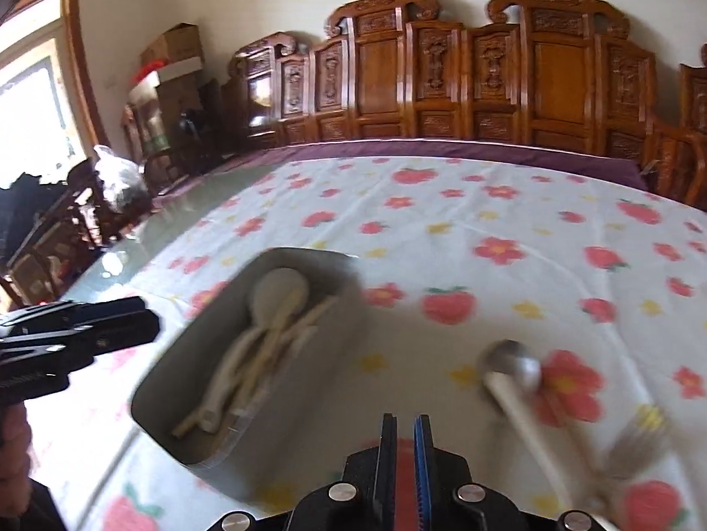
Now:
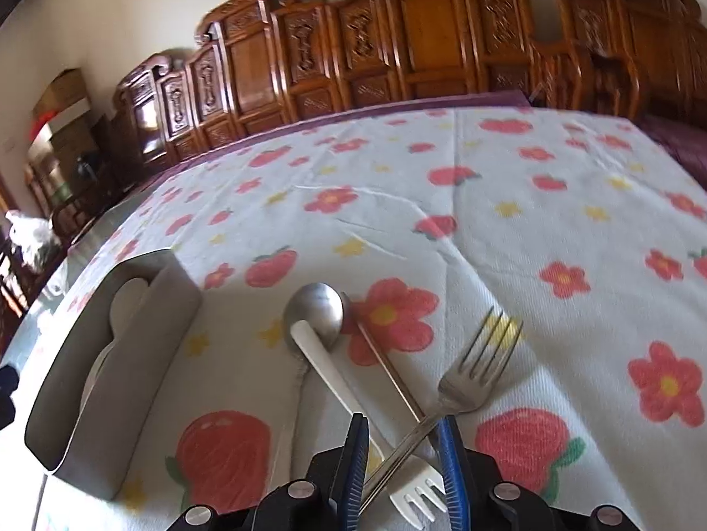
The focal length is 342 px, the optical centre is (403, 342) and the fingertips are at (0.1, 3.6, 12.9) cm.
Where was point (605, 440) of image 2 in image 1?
[701, 513]
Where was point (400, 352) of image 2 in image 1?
[578, 421]
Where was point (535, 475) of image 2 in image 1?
[657, 529]
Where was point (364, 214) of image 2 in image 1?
[534, 277]
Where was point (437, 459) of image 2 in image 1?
[599, 511]
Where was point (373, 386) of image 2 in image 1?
[556, 445]
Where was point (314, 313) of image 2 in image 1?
[518, 372]
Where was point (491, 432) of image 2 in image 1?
[635, 495]
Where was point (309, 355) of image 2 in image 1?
[509, 408]
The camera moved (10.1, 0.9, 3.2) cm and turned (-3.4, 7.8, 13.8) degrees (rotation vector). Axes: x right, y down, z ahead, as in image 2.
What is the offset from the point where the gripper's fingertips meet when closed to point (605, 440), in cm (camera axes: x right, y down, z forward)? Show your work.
In image 1: (701, 513)
Lens distortion: too large to triangulate
Depth by eye ≈ 14.1 cm
Right of the camera ≈ 9.9 cm
Down from the camera ≈ 4.8 cm
From the fingertips = (right, down, depth) − fingertips = (9.9, 4.8, 14.1) − (0.1, 3.6, 12.9) = (9.8, 1.2, 1.2) cm
Would the fingertips close on that exact spot? no
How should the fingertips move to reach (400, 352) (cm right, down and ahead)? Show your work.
In image 1: (578, 421)
Lens distortion: too large to triangulate
Depth by eye ≈ 19.4 cm
Right of the camera = (x − centre x) × depth / focal length = (400 − 403) × 19.4 / 342 = -0.2 cm
Down from the camera = (y − centre y) × depth / focal length = (352 − 342) × 19.4 / 342 = 0.6 cm
From the fingertips = (right, down, depth) − fingertips = (-0.2, 0.6, 19.4) − (0.1, 3.6, 12.9) = (-0.3, -3.0, 6.5) cm
Would the fingertips close on that exact spot? no
